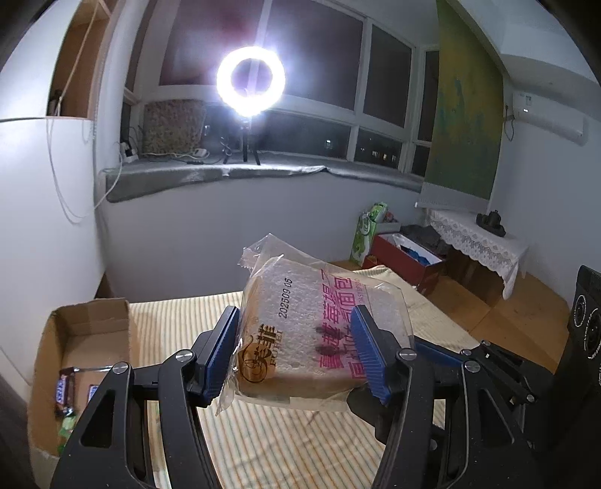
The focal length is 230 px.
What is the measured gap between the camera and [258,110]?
0.73 meters

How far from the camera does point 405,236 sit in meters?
1.05

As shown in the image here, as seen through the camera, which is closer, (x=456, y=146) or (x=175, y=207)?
(x=175, y=207)

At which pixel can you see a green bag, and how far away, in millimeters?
(366, 233), 1036 millimeters

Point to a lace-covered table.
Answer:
(477, 241)

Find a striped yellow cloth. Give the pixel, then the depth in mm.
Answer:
(263, 433), 207 mm

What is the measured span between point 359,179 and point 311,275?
94.3 centimetres

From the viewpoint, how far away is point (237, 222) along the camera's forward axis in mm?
811

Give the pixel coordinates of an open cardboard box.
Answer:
(45,357)

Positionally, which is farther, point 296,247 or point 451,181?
point 451,181

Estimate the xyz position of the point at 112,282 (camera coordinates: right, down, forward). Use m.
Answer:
(-0.701, 0.122, 0.672)

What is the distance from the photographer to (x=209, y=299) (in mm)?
410

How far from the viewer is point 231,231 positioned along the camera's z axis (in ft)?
2.68

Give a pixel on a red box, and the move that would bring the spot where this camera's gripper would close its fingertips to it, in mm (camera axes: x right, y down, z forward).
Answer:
[406, 260], offset (440, 3, 717)

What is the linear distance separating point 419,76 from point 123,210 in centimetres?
253.4

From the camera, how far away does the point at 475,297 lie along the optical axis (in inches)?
36.62

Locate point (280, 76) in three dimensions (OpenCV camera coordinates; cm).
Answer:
(-5.9, -65.6, 69.2)

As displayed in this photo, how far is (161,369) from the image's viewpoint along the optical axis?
6.2cm

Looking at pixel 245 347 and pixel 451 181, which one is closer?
pixel 245 347

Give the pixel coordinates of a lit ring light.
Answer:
(251, 81)

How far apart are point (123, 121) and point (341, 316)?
1.34 metres

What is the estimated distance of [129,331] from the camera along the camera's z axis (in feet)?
0.76

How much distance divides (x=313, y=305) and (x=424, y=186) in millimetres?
1276
